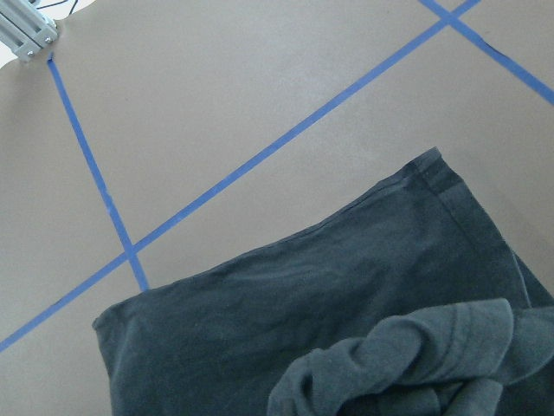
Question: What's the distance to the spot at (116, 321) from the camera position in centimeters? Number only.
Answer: 37.1

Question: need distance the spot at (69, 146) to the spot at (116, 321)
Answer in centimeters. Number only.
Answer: 24.3

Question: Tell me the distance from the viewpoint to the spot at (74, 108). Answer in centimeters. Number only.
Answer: 51.6

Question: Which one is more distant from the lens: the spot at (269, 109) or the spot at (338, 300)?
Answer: spot at (269, 109)

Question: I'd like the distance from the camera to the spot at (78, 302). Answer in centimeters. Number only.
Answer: 40.5

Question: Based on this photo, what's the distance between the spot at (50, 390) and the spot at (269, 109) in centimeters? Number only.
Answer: 34.7

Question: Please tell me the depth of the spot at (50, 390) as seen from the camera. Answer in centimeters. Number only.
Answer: 37.8

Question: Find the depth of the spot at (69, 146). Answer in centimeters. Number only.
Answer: 49.2

